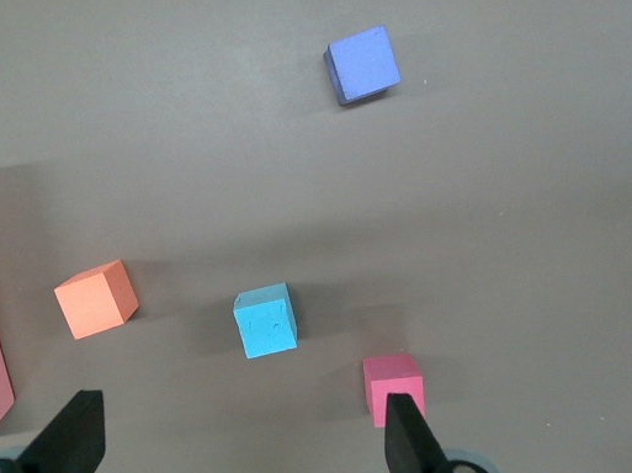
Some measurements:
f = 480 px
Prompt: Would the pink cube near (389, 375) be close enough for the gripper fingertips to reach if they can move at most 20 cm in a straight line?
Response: No.

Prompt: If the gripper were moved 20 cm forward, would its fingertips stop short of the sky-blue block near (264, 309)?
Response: Yes.

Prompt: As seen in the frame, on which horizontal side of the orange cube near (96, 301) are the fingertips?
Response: Right.

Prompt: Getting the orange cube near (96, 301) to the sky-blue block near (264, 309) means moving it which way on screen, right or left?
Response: Right.

